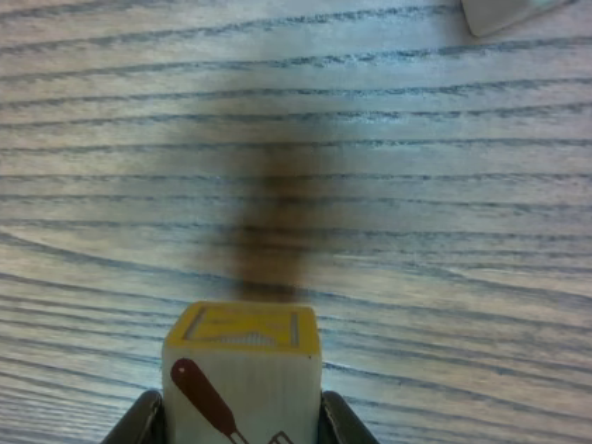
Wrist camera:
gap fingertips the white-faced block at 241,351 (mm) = 19
